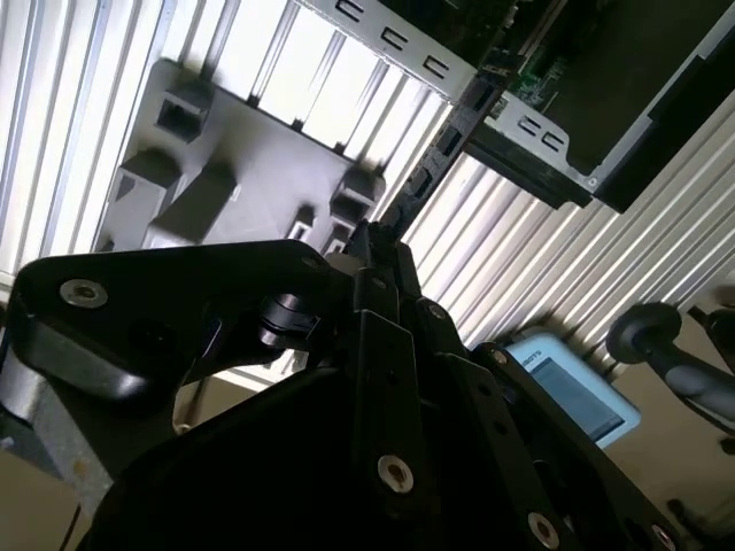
Prompt: Which sits closer to the camera, pixel column 722, row 258 or pixel column 583, row 154, in this frame? Reply in plain English.
Response: Between pixel column 722, row 258 and pixel column 583, row 154, the one closer to the camera is pixel column 583, row 154.

Prompt: How far away does pixel column 324, row 232 sit from the point where this was shot? Reply in plain English.
Response: Relative to the camera, pixel column 324, row 232 sits at a depth of 16.4 in.

Prompt: Which object lies further away from the lens, pixel column 699, row 30 or pixel column 322, row 245? Reply in plain English.
Response: Of pixel column 699, row 30 and pixel column 322, row 245, the one farther from the camera is pixel column 322, row 245.

Prompt: From this vantage point, how far off is pixel column 55, row 71? Reply in plain English.
Response: The depth of pixel column 55, row 71 is 13.6 in.

